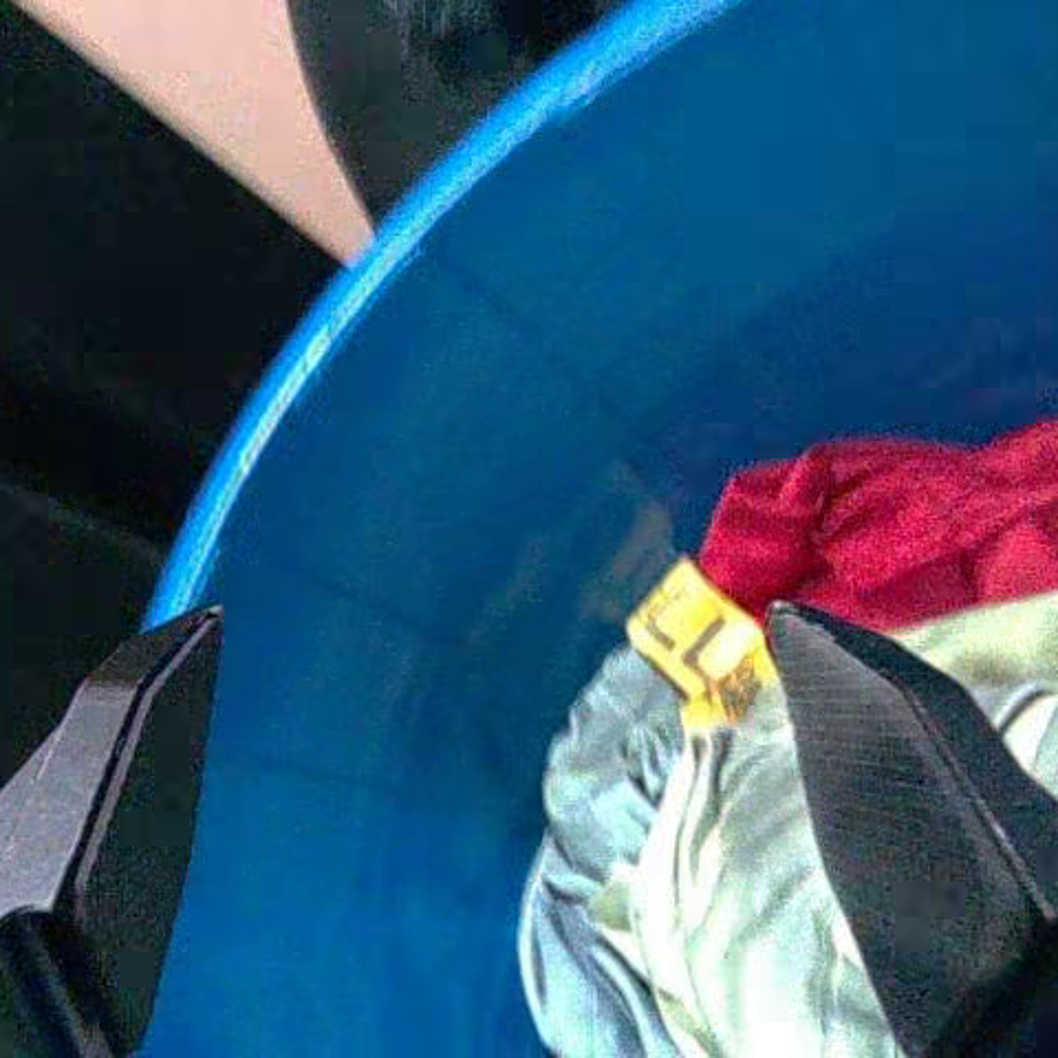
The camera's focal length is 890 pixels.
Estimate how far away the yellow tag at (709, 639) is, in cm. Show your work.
Actual size ≈ 2.9 cm
Edge pixels: (669, 680), (739, 610)
Size in pixels = √((739 − 669)² + (680 − 610)²) = 99 px
Distance = focal length × actual size / size in pixels = 890 × 2.9 / 99 = 26.1 cm
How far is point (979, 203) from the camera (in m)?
0.185
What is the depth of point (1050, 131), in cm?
16.6
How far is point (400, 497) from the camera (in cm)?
23.9
